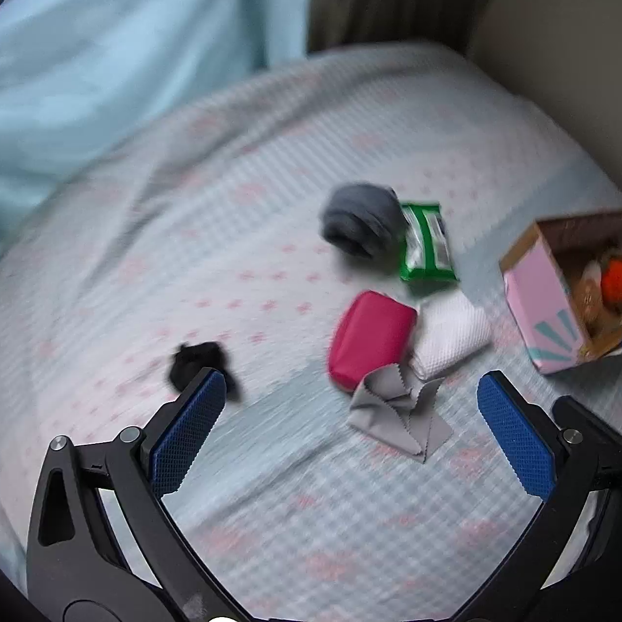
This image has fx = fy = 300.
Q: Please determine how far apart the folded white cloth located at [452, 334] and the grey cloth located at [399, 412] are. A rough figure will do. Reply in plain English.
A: Best guess: 103 millimeters.
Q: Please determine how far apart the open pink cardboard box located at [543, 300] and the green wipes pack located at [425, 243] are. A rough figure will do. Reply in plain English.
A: Best guess: 156 millimeters.
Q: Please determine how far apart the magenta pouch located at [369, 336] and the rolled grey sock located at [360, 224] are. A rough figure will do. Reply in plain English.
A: Best guess: 115 millimeters.
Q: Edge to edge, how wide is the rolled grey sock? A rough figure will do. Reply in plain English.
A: About 100 millimeters across.
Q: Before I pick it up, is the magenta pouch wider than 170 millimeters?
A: No
